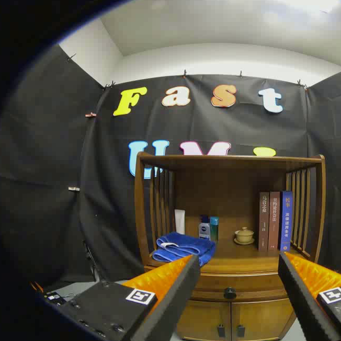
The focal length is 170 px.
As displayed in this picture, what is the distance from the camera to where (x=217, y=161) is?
49.8cm

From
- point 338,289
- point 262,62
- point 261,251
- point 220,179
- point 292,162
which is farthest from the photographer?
point 262,62

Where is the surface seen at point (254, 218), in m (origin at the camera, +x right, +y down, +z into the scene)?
(0.373, 0.255, 0.687)

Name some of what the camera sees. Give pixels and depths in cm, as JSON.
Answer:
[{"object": "dark round knob", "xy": [229, 293], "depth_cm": 35.7}, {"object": "countertop", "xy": [241, 254], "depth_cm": 52.0}, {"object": "wooden cabinet", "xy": [229, 208], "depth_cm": 73.6}, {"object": "white tube", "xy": [179, 221], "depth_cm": 73.7}, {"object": "folded blue towel", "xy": [183, 247], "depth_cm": 52.1}]

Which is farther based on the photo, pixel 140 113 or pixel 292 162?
pixel 140 113

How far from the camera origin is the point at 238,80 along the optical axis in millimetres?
1278

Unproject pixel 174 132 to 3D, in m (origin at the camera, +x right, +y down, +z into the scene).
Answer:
(0.015, -0.325, 1.286)

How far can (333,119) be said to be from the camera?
0.76m

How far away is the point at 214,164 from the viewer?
1.852 ft

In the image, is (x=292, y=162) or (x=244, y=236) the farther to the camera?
(x=244, y=236)

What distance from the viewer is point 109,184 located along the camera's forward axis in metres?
1.31

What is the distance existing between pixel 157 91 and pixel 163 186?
44.72 inches

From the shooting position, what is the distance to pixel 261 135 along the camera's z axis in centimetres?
111.1

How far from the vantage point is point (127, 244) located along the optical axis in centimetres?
125.3

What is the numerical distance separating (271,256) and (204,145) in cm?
94.8

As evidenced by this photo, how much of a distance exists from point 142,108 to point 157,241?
4.043 ft

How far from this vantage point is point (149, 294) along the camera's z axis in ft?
0.23

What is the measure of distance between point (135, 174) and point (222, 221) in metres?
0.48
